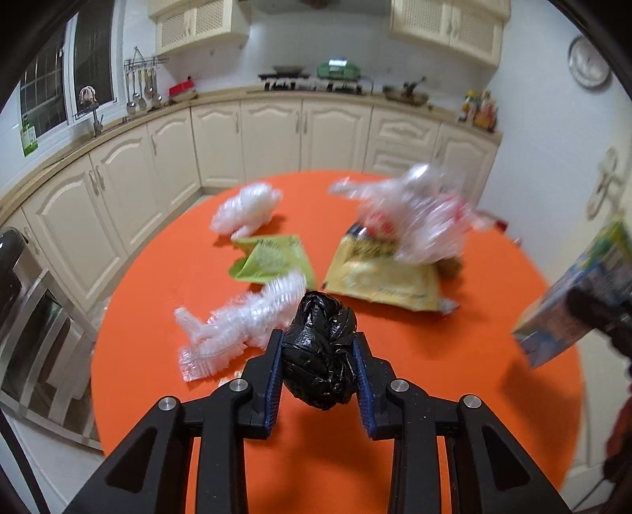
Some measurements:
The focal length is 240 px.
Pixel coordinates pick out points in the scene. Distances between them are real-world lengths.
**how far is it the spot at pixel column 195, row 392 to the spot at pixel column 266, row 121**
63.0 inches.

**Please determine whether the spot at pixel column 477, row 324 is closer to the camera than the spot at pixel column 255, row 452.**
No.

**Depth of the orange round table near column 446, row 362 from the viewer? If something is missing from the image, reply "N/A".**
7.1 inches.

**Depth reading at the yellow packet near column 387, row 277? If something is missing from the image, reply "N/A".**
8.6 inches.

